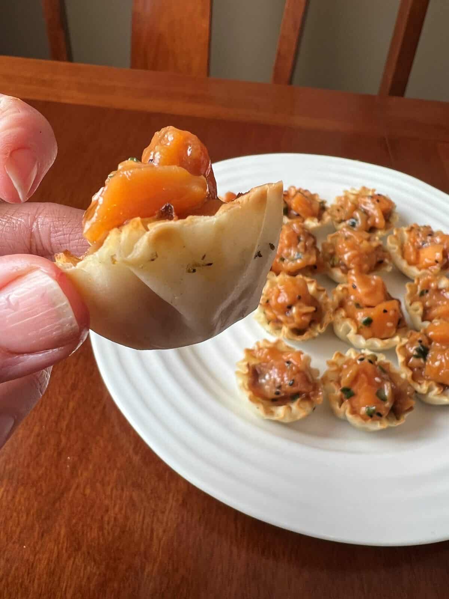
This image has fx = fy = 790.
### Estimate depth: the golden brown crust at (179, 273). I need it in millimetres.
142 mm

